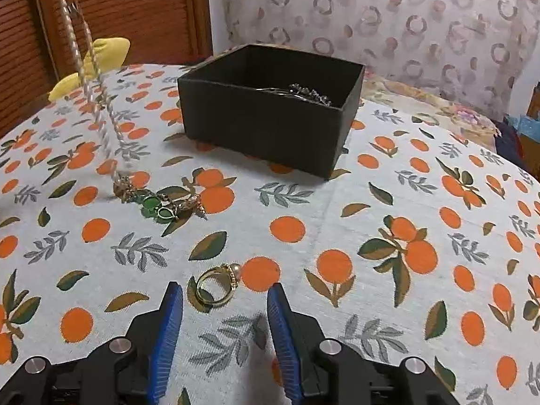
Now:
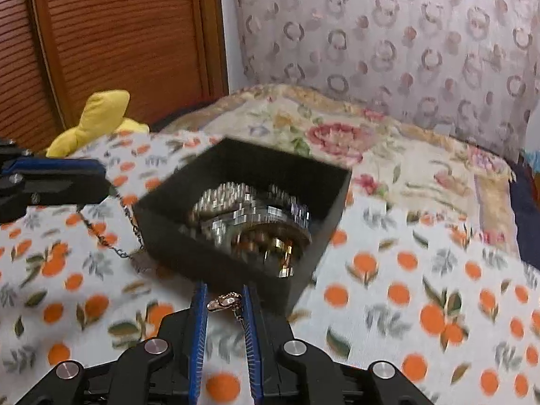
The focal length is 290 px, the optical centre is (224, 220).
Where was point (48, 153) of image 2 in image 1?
[52, 96]
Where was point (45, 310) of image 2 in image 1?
[75, 195]
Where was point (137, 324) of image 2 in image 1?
[186, 188]
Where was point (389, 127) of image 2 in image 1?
[377, 82]
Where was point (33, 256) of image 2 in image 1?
[56, 158]
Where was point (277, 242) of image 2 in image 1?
hidden
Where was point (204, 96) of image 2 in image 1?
[194, 56]
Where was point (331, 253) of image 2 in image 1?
[354, 133]
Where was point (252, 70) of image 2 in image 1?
[237, 34]
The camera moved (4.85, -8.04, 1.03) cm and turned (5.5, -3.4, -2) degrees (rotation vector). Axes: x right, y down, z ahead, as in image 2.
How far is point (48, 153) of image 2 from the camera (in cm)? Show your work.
In image 1: (52, 96)
Lens distortion: too large to triangulate
Estimated depth: about 51.9 cm
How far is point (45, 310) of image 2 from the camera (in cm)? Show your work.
In image 1: (75, 195)
Lens distortion: too large to triangulate
Estimated depth: about 20.4 cm
